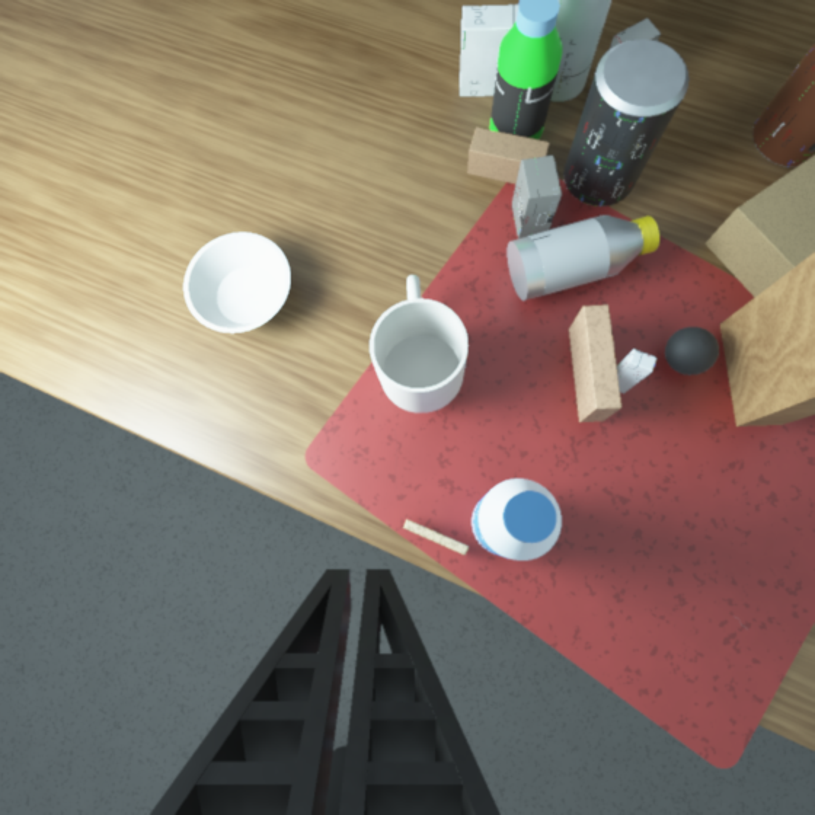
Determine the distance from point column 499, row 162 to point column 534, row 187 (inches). ~2.7 in
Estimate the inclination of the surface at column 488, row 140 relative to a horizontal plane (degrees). ~0°
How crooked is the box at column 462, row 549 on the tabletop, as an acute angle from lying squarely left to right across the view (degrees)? ~23°
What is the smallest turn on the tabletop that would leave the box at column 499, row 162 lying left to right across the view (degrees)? ~16°
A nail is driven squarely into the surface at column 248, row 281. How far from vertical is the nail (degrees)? ~0°
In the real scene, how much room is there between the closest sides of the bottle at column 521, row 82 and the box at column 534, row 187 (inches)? ~2.3 in
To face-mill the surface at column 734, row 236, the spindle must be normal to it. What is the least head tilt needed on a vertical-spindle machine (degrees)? ~90°
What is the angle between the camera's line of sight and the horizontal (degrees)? ~77°
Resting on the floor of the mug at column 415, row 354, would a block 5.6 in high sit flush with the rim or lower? no
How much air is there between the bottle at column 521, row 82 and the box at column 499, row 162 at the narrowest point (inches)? ~0.5 in
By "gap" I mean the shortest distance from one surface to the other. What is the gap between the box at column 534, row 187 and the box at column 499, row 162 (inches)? ~0.5 in
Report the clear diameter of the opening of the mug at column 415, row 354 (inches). ~2.7 in
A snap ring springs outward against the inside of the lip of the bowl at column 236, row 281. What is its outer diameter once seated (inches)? ~3.4 in
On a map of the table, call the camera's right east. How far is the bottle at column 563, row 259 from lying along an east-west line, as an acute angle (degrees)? ~15°
